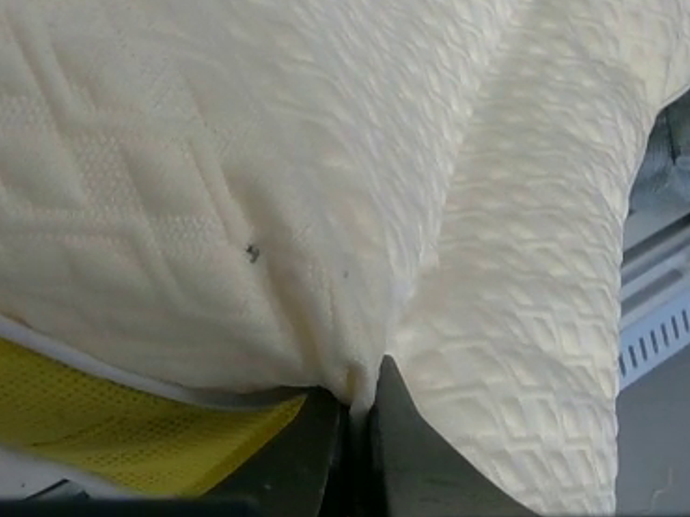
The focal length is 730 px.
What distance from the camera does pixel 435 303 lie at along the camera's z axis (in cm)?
19.6

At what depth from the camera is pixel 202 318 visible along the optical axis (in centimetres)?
13.2

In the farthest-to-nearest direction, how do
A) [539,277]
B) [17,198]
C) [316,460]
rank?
[539,277] → [17,198] → [316,460]

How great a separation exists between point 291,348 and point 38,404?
52mm

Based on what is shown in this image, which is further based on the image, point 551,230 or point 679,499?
point 679,499

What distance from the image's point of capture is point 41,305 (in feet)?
0.435

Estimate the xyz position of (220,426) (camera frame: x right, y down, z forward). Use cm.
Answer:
(-2.4, 3.2, 14.0)

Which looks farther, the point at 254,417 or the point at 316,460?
the point at 254,417

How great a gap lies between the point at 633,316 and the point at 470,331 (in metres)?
0.336

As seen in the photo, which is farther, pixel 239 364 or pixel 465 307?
pixel 465 307

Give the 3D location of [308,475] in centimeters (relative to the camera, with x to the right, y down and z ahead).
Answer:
(-0.4, 2.6, 8.6)

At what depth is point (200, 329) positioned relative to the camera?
133 mm

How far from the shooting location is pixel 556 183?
0.242 meters

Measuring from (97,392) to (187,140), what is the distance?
5.1 cm

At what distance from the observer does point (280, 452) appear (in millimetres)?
93

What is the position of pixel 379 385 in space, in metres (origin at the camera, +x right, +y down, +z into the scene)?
(0.006, 0.021, 0.123)

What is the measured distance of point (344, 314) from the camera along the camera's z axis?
0.434 feet

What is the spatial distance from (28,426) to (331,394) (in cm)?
6.5

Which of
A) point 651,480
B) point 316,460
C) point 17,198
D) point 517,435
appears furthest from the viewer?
point 651,480

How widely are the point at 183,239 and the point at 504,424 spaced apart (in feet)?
0.317

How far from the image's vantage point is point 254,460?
92 mm

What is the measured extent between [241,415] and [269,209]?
0.129 feet

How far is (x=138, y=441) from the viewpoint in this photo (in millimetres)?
143
